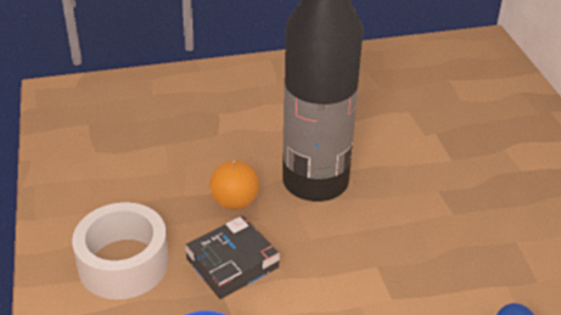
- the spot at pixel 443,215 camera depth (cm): 100.7
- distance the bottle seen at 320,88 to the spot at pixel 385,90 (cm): 31.9
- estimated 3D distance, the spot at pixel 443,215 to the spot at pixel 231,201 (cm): 26.4
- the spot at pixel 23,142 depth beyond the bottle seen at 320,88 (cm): 19.4
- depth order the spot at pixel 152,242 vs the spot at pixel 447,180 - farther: spot at pixel 447,180
